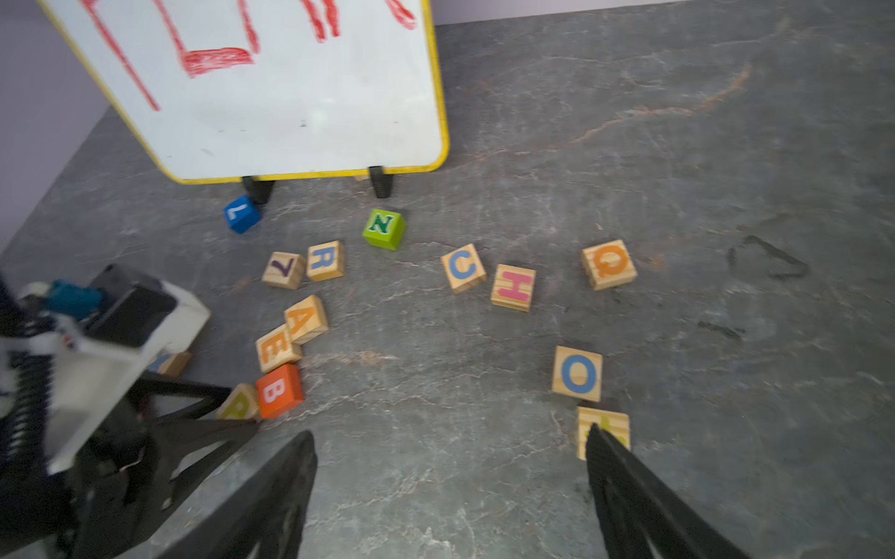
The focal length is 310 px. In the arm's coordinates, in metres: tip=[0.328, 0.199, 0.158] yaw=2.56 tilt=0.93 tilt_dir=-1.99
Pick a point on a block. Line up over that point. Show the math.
Block: pixel (610, 270)
Where the gripper would land: (493, 442)
Offset right in the image ≈ 0.096 m
Offset up in the image ≈ 0.109 m
Image right, in the arm's axes = (cos(yaw), sin(yaw)) = (cos(2.56), sin(2.56)) = (-0.836, 0.549)
Image up, in the arm's axes = (-sin(yaw), cos(yaw)) = (-0.549, -0.836)
Move = offset right × image right + offset up × image up = 0.096 × (-0.836, 0.549) + 0.109 × (-0.549, -0.836) = (-0.140, -0.038) m
New position = tip + move = (0.328, 0.199) + (-0.140, -0.038) = (0.188, 0.161) m
Length of the move = √((-0.140)² + (-0.038)²) = 0.145 m
Lined up already (within 0.02 m)? 0.145 ≥ 0.02, so no
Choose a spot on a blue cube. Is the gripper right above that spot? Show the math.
Blue cube: pixel (240, 214)
Where the gripper would land: (493, 442)
Offset right in the image ≈ -0.257 m
Offset up in the image ≈ 0.200 m
Image right, in the arm's axes = (cos(yaw), sin(yaw)) = (cos(2.56), sin(2.56)) = (-0.836, 0.549)
Image up, in the arm's axes = (-sin(yaw), cos(yaw)) = (-0.549, -0.836)
Move = offset right × image right + offset up × image up = -0.257 × (-0.836, 0.549) + 0.200 × (-0.549, -0.836) = (0.105, -0.308) m
New position = tip + move = (0.328, 0.199) + (0.105, -0.308) = (0.433, -0.109) m
Length of the move = √(0.105² + (-0.308)²) = 0.325 m
Lined up (within 0.02 m)? 0.325 ≥ 0.02, so no
